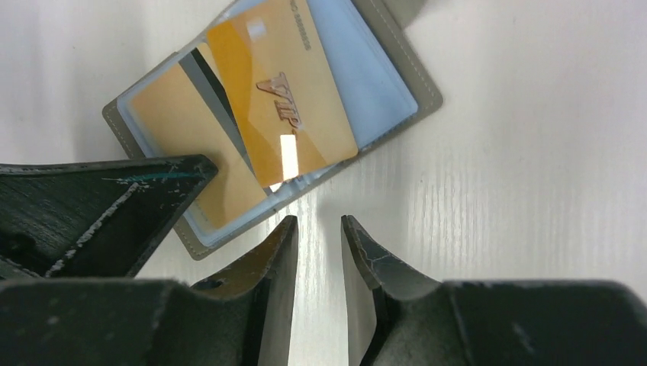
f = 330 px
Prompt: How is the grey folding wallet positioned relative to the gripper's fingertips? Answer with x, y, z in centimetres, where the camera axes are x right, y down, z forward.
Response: -6.6, 1.5, 3.8

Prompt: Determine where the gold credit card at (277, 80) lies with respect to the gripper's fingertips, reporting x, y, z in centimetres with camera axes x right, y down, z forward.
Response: -2.1, -6.8, 1.4

